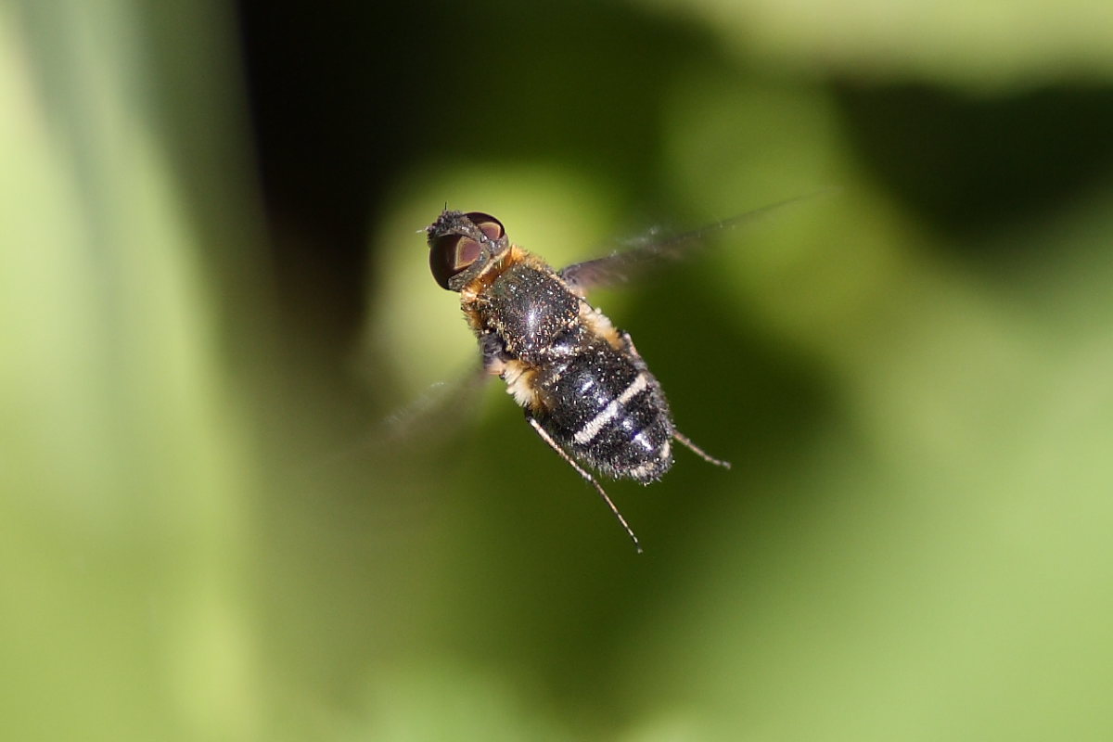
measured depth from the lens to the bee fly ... 53 millimeters
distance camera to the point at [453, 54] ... 57 millimeters
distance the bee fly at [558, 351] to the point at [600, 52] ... 9 millimeters
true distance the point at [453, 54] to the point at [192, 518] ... 18 millimeters
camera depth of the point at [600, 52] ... 52 millimeters
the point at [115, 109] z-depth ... 51 millimeters
